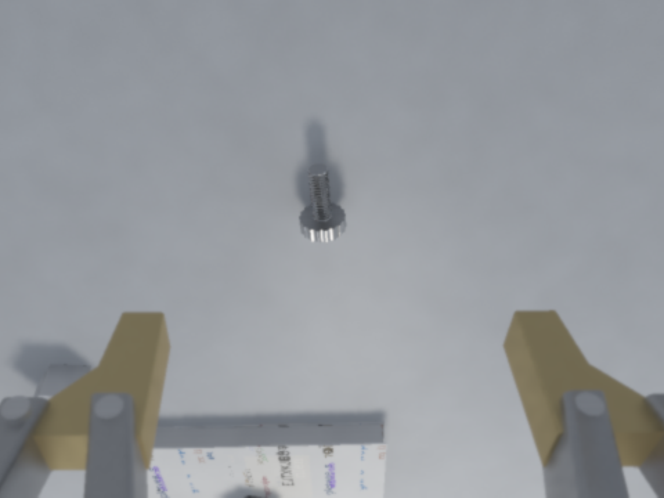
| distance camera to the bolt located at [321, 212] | 25.6 cm |
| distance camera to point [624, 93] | 24.0 cm |
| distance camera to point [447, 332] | 32.9 cm |
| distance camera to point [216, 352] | 33.5 cm |
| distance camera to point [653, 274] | 30.5 cm |
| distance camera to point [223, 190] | 26.3 cm |
